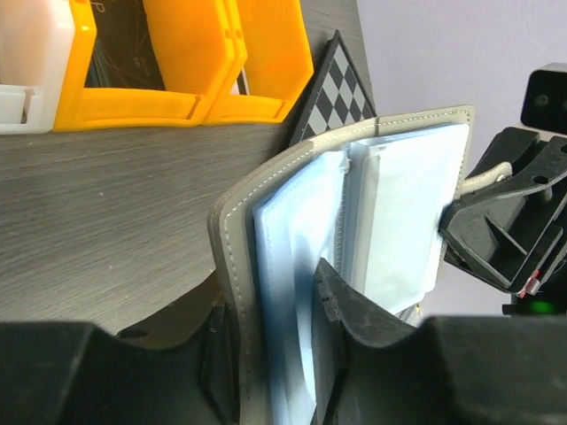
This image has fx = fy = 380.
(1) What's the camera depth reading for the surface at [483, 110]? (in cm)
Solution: 66.0
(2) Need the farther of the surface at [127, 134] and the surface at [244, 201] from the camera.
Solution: surface at [127, 134]
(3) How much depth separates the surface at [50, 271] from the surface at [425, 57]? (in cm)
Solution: 44.5
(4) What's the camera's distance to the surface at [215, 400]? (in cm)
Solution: 7.5
